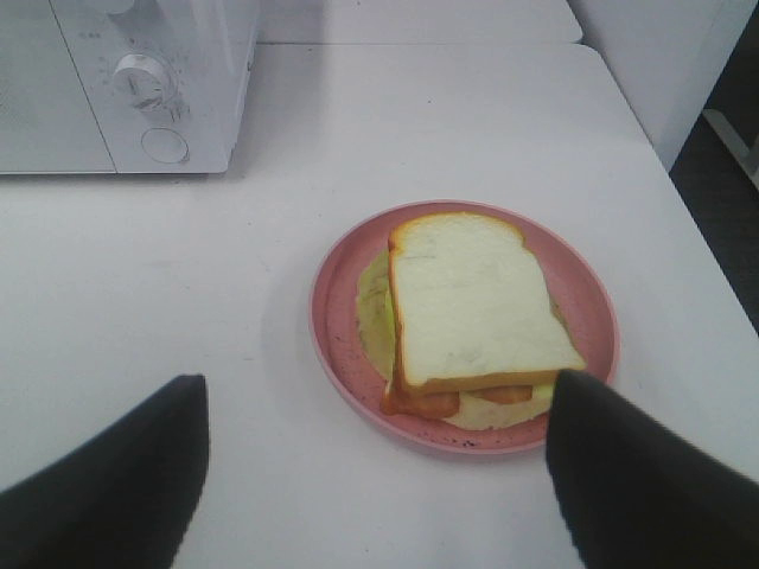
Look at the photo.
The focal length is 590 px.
- TCP aim correction toward the microwave @ x=131, y=83: left: 0.17m / up: 0.04m
- the sandwich @ x=474, y=309 sideways correction: right: 0.07m
- left or right from the gripper to the pink plate @ x=326, y=319: left
- the microwave @ x=131, y=83 offset from the fingertips along pointing direction: 0.35m
